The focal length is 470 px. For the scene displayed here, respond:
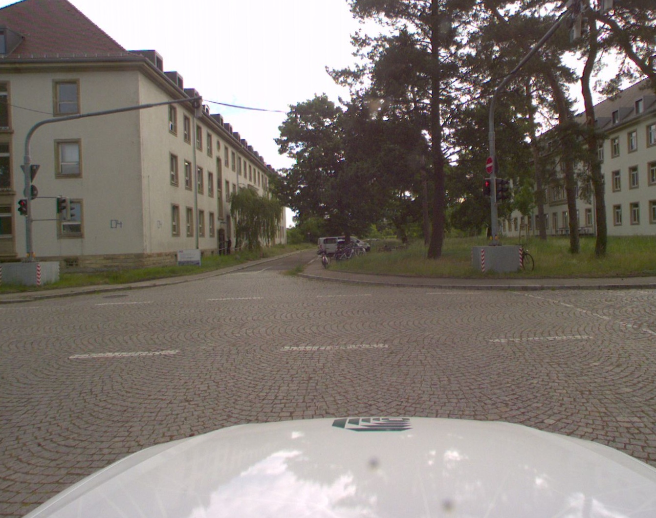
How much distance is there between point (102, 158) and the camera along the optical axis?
28181 mm

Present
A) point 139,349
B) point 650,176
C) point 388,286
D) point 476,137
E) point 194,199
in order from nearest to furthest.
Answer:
1. point 139,349
2. point 388,286
3. point 476,137
4. point 194,199
5. point 650,176

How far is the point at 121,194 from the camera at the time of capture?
28.2 metres

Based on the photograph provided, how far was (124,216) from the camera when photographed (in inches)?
1113

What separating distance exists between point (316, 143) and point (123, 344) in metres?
30.4

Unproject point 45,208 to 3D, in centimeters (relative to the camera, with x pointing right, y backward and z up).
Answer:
(-1606, -2844, 290)

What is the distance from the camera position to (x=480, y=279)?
620 inches

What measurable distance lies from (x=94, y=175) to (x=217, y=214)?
16.4 metres

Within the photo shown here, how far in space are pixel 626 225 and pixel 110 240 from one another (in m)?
45.9

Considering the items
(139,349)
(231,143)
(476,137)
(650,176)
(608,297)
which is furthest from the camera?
(231,143)

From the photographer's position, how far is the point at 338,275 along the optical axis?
66.1 ft

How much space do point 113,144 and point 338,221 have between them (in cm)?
1586

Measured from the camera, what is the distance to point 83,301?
14.8 metres

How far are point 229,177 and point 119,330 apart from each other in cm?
4184

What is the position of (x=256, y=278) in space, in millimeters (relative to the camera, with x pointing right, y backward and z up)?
(-3061, -21180, -826)

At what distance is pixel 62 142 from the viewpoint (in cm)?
2823

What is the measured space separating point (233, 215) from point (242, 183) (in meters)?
7.57

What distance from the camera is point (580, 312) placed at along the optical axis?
849 cm

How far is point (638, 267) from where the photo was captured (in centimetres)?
1499

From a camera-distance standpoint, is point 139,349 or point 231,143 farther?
point 231,143

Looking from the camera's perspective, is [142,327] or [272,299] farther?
[272,299]

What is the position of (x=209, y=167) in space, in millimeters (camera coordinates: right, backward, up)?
(-10222, -41971, 7929)
